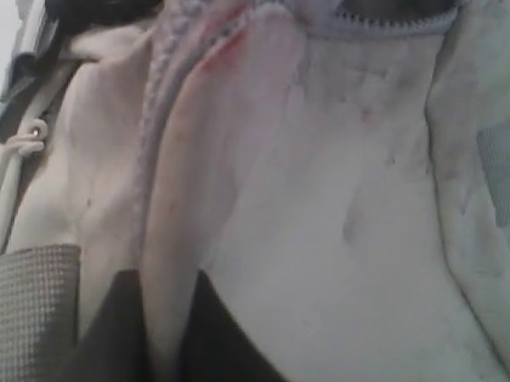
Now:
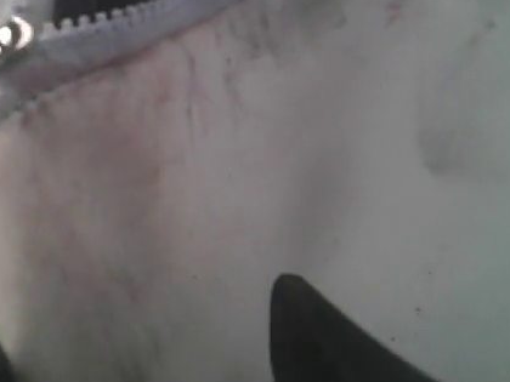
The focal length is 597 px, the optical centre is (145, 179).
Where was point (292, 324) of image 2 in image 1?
on the gripper
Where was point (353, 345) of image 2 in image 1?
on the gripper
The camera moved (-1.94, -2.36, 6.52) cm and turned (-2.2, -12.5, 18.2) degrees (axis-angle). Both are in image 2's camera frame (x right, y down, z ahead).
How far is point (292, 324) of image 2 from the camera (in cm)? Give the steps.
Same point in image 1: it moves with the camera, so can't triangulate
Depth ≈ 10.2 cm
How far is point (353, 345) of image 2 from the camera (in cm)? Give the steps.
Same point in image 1: it moves with the camera, so can't triangulate
Depth ≈ 8.9 cm
